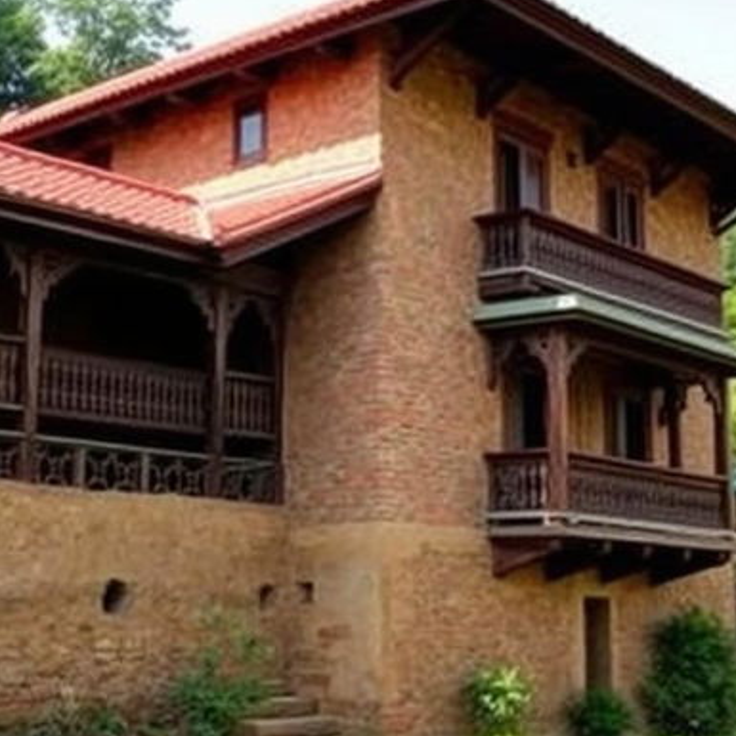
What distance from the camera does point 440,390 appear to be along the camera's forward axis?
17169mm

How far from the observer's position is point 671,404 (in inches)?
836

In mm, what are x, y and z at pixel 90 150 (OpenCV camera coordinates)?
(-3858, -3033, 20684)

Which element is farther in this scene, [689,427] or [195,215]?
[689,427]

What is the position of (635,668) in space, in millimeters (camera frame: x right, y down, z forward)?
(3631, 4072, 20310)

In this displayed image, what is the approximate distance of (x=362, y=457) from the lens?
53.9 feet

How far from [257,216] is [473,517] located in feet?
14.2

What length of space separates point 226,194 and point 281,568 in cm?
482

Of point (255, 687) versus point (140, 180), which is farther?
point (140, 180)

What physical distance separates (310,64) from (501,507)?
571cm

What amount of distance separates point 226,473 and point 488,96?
224 inches

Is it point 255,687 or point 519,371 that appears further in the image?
point 519,371

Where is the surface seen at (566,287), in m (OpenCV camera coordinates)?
(2.37, -0.96, 17.83)

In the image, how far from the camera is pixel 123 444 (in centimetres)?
1617

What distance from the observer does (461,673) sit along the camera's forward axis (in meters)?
16.8

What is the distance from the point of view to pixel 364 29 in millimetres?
16782

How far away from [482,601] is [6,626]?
5950 millimetres

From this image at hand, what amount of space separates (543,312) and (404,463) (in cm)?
244

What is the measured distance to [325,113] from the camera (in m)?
17.5

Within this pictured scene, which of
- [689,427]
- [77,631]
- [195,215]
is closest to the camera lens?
[77,631]

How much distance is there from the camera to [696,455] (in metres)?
22.7

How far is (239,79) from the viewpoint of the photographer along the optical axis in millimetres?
18345

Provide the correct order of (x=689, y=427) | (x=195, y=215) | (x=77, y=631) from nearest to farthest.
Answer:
(x=77, y=631) < (x=195, y=215) < (x=689, y=427)
